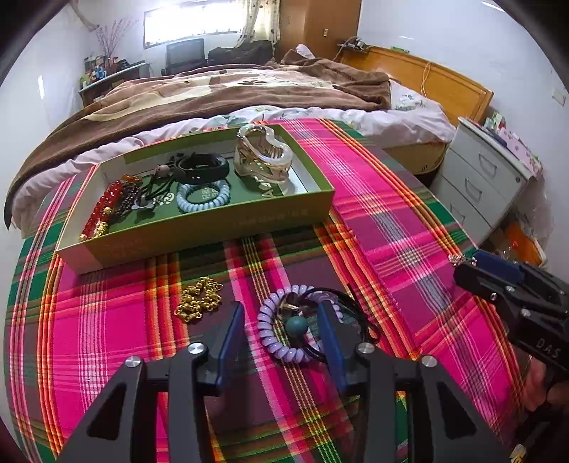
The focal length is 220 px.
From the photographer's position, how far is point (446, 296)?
5.85 inches

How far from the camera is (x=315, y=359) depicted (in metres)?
0.116

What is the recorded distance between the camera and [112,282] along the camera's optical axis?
0.447ft

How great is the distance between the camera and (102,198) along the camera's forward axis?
0.183 meters

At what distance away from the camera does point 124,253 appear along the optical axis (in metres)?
0.138

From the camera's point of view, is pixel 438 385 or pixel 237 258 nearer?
pixel 438 385

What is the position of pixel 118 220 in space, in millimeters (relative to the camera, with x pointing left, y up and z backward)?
(165, 28, -174)

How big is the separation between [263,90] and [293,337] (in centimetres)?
88.2

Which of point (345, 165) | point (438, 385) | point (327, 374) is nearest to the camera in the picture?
point (438, 385)

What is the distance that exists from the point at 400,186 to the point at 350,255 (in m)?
0.148

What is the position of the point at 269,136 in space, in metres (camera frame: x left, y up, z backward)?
(0.014, 0.123, -0.215)

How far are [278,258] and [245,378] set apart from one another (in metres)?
0.089

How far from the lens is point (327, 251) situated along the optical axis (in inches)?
6.71

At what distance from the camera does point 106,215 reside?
0.536 ft

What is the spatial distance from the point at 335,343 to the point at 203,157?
0.737ft

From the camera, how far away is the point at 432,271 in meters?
0.165

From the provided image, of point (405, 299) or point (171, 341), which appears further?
point (405, 299)
